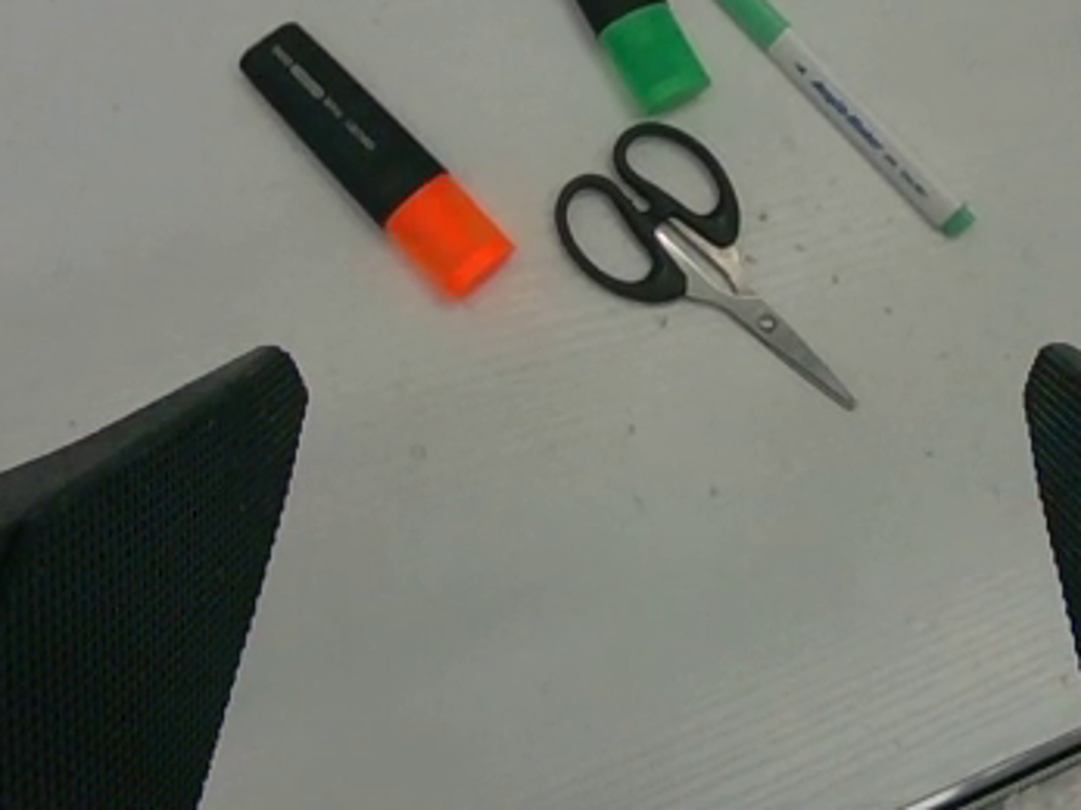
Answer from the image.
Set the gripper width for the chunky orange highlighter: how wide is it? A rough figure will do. About 25 mm
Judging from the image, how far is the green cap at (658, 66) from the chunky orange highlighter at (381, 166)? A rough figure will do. About 95 mm
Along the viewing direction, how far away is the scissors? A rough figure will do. About 398 mm
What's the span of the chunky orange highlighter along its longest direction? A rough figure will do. About 104 mm
